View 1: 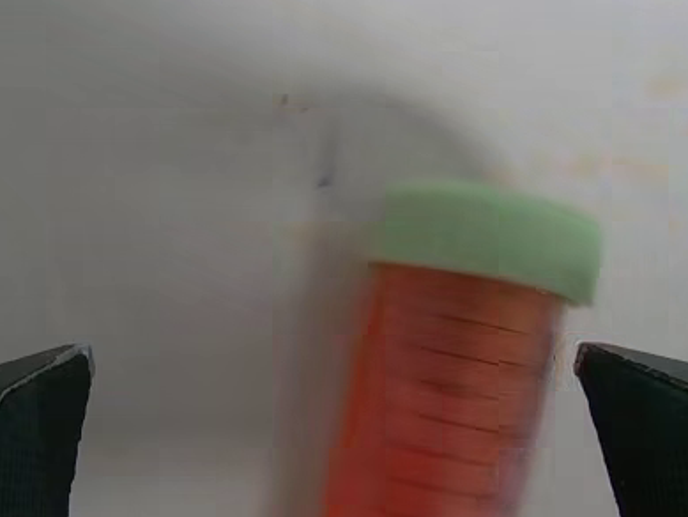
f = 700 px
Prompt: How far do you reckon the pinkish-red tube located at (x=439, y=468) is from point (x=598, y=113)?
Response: about 69mm

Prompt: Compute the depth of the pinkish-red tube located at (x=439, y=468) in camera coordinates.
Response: about 104mm

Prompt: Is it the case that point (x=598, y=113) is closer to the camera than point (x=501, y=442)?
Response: no

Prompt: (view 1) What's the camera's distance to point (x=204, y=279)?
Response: about 110mm

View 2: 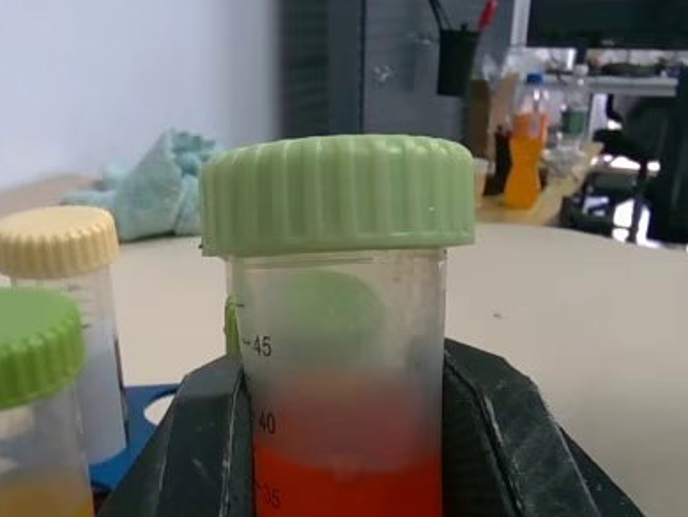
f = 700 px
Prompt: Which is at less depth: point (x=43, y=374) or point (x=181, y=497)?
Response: point (x=181, y=497)

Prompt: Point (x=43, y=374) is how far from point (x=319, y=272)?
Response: about 71mm

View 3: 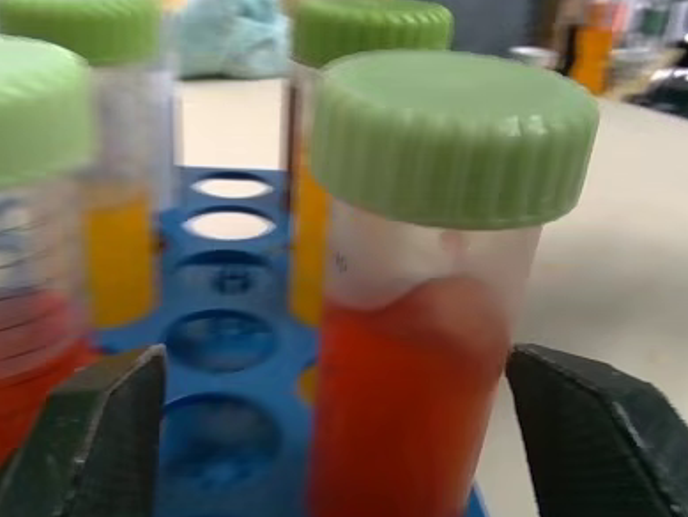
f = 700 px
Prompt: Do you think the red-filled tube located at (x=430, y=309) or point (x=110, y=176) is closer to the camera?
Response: the red-filled tube located at (x=430, y=309)

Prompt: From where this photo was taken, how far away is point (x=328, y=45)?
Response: about 155mm

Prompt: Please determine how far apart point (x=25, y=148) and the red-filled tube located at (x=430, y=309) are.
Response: about 55mm

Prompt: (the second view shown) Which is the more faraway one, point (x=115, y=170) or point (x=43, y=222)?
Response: point (x=115, y=170)

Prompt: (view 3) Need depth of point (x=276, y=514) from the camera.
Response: about 117mm

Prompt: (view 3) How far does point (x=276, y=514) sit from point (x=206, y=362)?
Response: about 55mm

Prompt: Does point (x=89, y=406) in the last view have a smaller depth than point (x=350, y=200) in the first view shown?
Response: yes

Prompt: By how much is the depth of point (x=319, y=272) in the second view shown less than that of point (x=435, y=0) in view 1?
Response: 46mm

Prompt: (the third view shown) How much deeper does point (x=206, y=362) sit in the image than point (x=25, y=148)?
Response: about 76mm

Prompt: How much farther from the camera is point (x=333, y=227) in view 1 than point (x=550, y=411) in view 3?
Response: 25mm

